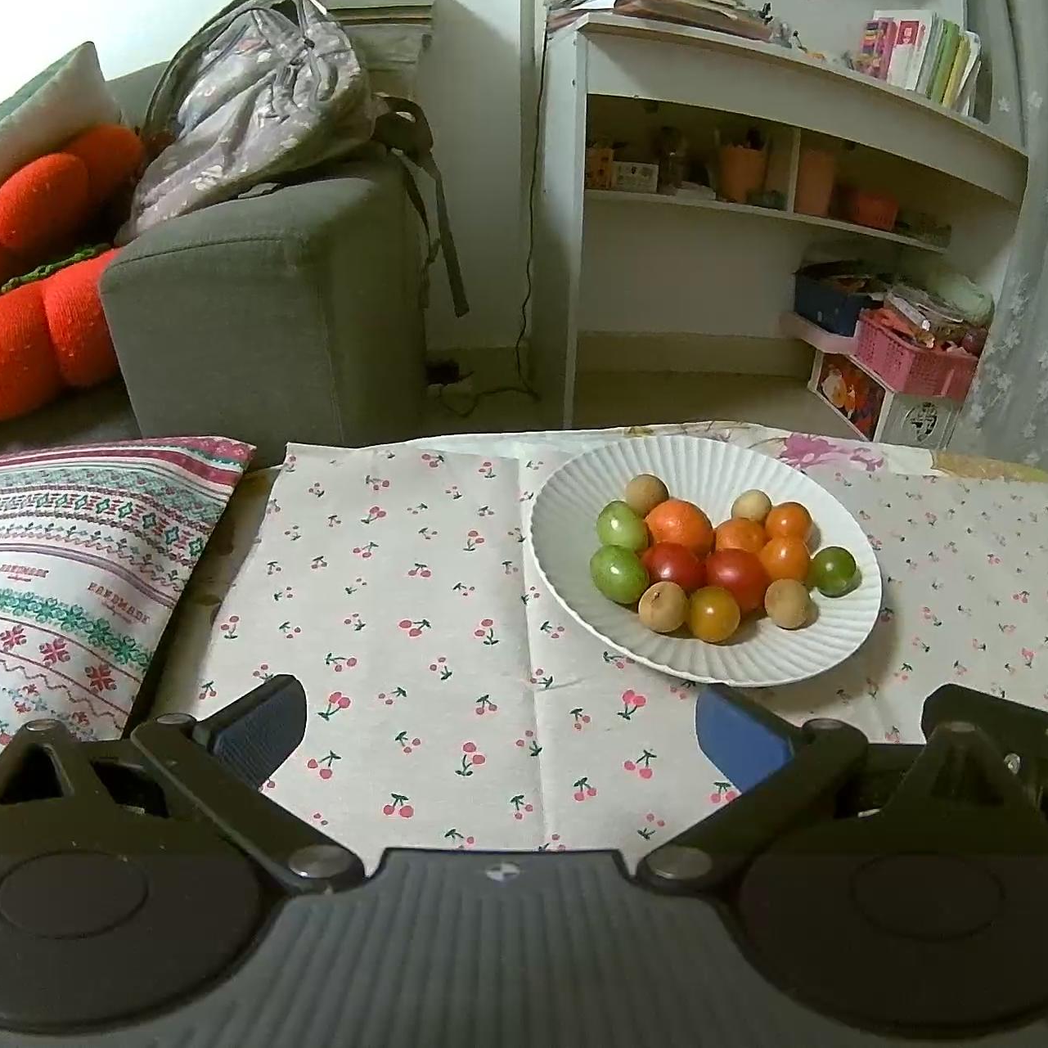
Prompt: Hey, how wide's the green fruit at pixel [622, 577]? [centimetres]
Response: Roughly 3.3 cm.

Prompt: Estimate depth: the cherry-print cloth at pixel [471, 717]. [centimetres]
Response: Roughly 29.9 cm.

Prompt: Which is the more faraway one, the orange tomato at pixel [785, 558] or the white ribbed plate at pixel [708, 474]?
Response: The white ribbed plate.

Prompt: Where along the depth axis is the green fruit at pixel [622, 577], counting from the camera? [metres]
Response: Roughly 0.311 m.

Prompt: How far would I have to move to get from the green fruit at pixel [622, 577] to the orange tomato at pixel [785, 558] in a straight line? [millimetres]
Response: Roughly 99 mm.

